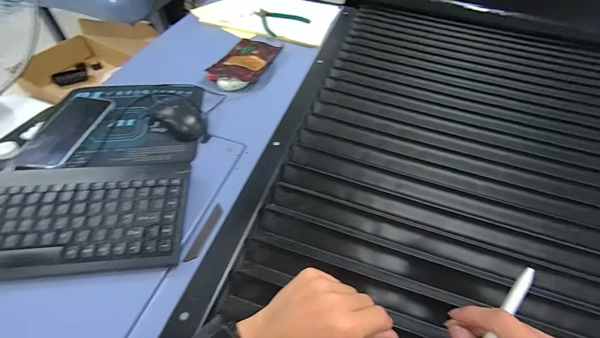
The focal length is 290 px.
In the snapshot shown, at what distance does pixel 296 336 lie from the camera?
243 millimetres

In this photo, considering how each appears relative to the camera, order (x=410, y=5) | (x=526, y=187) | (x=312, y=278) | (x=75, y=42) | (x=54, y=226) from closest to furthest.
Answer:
(x=312, y=278)
(x=54, y=226)
(x=526, y=187)
(x=410, y=5)
(x=75, y=42)

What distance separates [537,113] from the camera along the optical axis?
62.0 cm

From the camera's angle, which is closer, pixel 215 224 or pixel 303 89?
pixel 215 224

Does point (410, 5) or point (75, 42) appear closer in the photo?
point (410, 5)

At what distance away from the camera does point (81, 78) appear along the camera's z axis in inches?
39.27

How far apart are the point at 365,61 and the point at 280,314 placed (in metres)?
0.593

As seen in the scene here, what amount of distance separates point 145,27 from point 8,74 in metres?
0.628

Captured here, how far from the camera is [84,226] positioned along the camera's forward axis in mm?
347

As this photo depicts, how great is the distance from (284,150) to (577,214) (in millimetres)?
456

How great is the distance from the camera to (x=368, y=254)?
0.396m

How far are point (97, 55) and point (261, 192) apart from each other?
1050mm

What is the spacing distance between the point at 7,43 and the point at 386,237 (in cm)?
94.6

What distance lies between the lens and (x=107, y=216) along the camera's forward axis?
359mm

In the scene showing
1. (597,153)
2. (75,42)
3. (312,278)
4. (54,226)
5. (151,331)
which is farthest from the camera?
(75,42)

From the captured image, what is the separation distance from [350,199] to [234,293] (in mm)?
208

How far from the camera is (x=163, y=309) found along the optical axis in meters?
0.316

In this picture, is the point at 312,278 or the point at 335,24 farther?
the point at 335,24

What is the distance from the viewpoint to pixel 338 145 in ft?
1.659

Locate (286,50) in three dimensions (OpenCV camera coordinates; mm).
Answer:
(-31, -269, 659)

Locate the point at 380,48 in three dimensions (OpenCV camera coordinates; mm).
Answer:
(207, -310, 746)

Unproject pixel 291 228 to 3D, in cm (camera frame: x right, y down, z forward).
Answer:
(-1.2, 8.4, 40.8)

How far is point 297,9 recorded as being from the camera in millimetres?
798
